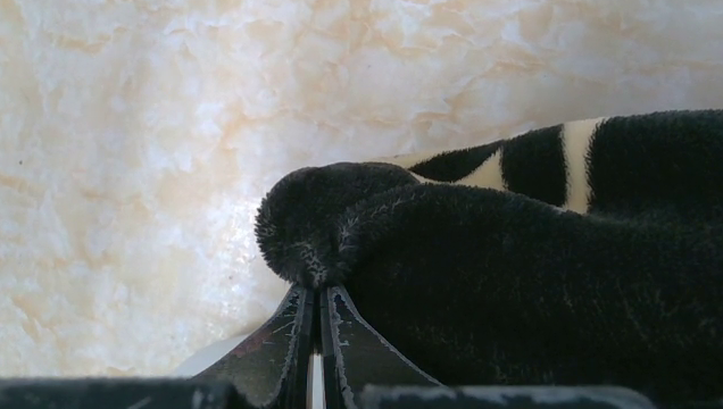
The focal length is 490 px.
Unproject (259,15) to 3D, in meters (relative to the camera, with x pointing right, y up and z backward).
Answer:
(-0.080, 0.148, -0.382)

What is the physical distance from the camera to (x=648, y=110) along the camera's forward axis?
32.1 cm

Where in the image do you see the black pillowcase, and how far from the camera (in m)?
[589, 258], 0.160 m

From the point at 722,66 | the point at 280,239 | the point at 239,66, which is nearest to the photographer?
the point at 280,239

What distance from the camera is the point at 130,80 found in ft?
1.348

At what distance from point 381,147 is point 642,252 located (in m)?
0.220

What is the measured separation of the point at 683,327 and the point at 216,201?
0.325 meters

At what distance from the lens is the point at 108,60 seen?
1.365 ft

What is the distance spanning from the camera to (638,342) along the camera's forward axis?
0.155 metres

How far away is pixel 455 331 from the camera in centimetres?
15.5

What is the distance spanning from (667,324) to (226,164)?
0.319 meters

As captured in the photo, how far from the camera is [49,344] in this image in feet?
1.428

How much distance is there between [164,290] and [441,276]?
1.045ft

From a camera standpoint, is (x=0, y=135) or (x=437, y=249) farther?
(x=0, y=135)

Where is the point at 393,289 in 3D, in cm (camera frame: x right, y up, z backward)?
(1.0, -2.7, -15.5)

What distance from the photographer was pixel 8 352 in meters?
0.447

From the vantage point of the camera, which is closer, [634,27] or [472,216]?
[472,216]

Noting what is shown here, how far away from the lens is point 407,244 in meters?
0.154
